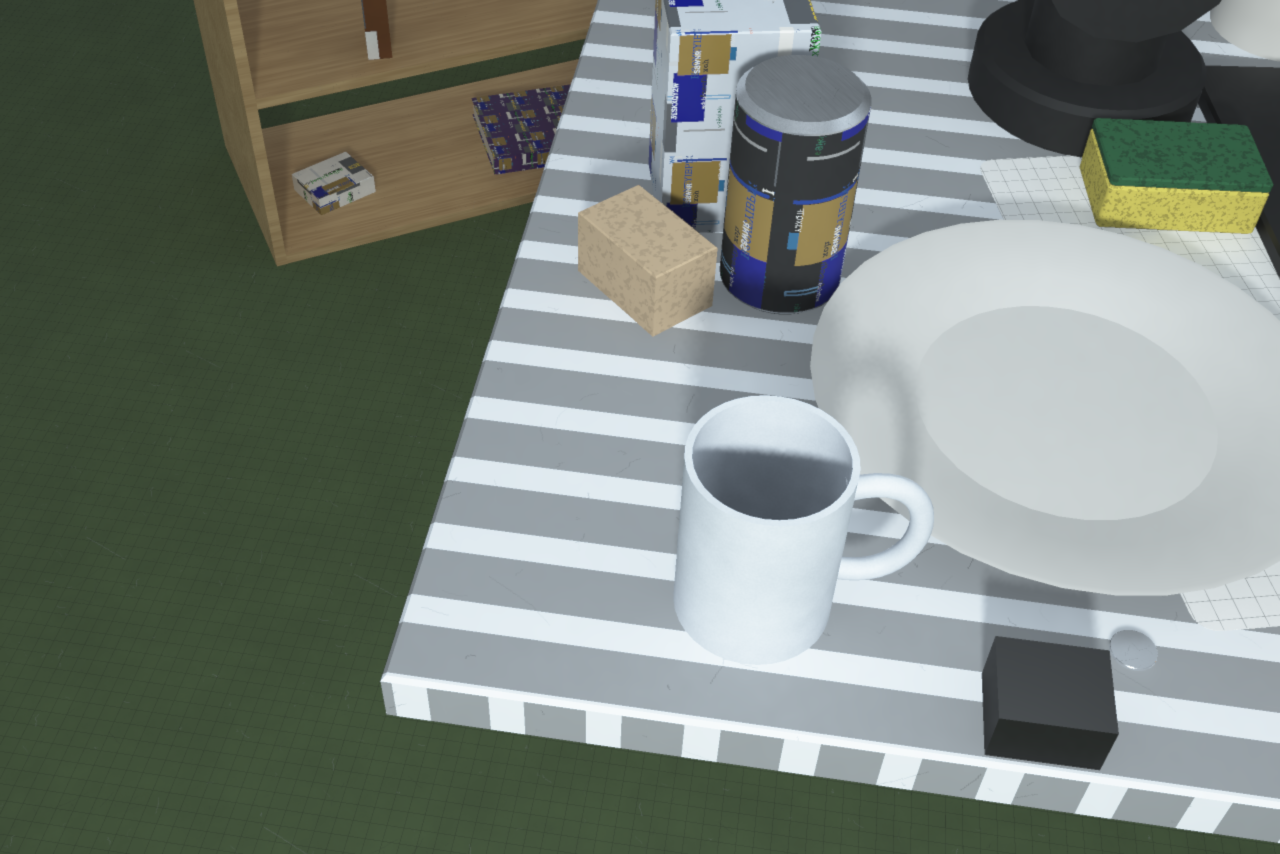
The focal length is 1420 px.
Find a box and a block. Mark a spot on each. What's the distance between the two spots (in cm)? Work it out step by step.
Box: pixel (646, 259), depth ≈ 72.4 cm
Block: pixel (1048, 703), depth ≈ 56.5 cm
Offset across the image ≈ 25.1 cm
Depth offset = 72.4 - 56.5 = 15.9 cm
Total distance = √(offset across the image² + depth offset²) = √(25.1² + 15.9²) = 29.7 cm
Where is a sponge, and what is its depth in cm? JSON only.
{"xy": [1174, 176], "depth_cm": 79.5}
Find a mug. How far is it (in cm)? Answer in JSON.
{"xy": [775, 565], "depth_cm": 55.7}
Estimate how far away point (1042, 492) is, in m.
0.67
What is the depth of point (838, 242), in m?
0.73
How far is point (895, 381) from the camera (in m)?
0.72
